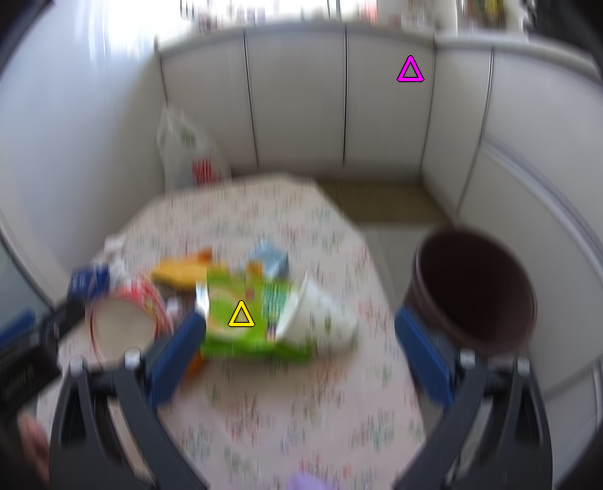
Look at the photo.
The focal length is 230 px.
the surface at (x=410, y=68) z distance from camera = 69.9 cm
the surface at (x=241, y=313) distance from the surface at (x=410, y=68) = 109.4 cm
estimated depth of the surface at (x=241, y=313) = 25.9 cm
